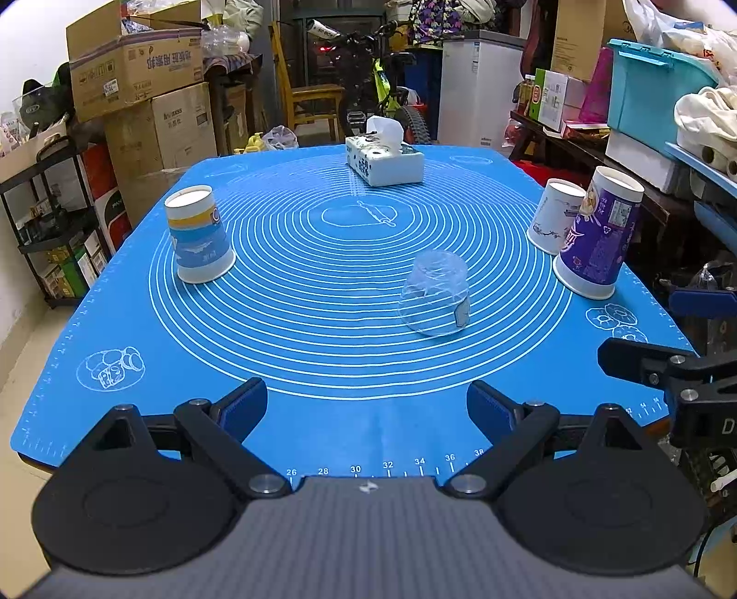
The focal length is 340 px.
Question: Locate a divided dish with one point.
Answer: I can't tell, because I don't see any divided dish.

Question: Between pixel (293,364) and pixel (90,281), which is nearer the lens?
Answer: pixel (293,364)

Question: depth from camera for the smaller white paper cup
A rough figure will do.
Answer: 348 millimetres

